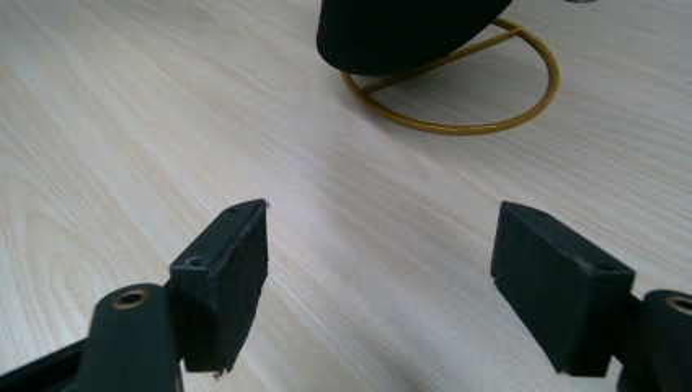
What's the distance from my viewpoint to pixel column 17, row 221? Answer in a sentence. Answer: I'd estimate 0.195 m.
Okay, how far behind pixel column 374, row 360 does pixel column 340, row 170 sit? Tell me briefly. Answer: Roughly 0.062 m farther from the camera.
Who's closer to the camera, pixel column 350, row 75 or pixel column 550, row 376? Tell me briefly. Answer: Closer: pixel column 550, row 376
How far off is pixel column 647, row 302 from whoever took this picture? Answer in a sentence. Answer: The depth is 0.063 m.
